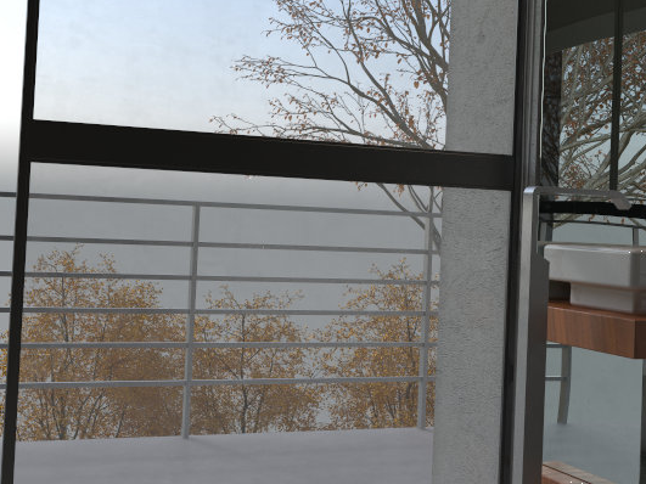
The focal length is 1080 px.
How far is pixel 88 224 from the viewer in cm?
481

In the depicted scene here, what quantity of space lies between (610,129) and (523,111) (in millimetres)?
236

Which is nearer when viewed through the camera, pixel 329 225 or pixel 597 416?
pixel 597 416

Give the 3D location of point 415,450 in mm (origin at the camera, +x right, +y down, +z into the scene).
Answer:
(632, 1420, 7453)

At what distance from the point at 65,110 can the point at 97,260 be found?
69cm

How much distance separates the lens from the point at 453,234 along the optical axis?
7.09 meters

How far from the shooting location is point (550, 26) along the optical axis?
108 inches

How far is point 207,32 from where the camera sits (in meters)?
4.80

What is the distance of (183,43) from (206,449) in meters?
3.95

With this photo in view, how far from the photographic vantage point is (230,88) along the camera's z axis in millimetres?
4816

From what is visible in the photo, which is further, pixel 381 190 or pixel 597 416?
pixel 381 190

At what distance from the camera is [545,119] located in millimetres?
2740

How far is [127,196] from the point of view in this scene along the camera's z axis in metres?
4.76

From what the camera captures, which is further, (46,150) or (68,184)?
(68,184)

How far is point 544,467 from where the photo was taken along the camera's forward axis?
8.80 ft

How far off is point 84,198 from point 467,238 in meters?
3.15

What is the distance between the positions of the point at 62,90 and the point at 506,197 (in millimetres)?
2977

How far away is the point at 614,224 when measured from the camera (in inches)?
111

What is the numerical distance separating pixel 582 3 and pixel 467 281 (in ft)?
12.9

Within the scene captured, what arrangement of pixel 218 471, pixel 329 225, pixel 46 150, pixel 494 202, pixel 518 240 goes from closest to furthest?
1. pixel 46 150
2. pixel 518 240
3. pixel 329 225
4. pixel 494 202
5. pixel 218 471

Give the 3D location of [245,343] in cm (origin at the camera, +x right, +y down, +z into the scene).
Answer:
(-58, 75, 809)

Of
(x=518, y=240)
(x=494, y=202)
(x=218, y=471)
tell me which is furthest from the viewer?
(x=218, y=471)

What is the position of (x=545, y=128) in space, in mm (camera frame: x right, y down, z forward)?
(569, -291, 2740)
